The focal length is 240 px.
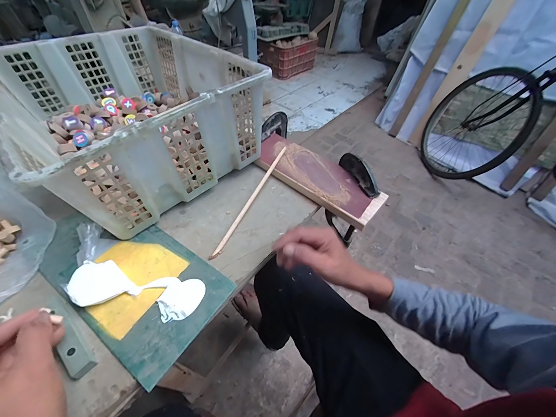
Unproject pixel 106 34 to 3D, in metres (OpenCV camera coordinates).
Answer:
(-0.391, -0.395, 0.539)

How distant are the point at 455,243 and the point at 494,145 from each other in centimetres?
82.7

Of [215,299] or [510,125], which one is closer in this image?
[215,299]

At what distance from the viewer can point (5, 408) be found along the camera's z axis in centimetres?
18.3

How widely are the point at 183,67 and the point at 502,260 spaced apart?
5.494 feet

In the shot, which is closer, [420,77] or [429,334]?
[429,334]

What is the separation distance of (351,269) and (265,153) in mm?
301

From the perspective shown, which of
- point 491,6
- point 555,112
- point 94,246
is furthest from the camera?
point 555,112

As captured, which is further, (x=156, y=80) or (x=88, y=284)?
(x=156, y=80)

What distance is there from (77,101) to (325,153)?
5.235 ft

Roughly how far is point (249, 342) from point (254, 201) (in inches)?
30.23

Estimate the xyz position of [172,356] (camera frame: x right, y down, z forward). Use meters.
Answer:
(-0.123, 0.174, 0.277)

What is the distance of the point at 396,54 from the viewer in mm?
2222

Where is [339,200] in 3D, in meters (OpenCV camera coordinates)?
(0.112, -0.014, 0.430)

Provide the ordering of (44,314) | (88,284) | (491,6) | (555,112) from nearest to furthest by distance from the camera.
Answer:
(44,314) → (88,284) → (491,6) → (555,112)

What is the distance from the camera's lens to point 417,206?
5.066 feet

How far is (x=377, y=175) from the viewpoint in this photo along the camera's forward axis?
65.20 inches

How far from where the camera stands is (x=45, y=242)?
353mm

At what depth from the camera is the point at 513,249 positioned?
4.229 ft

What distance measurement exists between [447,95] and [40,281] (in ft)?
7.472

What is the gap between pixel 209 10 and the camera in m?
1.606

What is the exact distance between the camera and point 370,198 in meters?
0.438

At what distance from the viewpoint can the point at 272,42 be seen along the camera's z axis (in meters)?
2.379
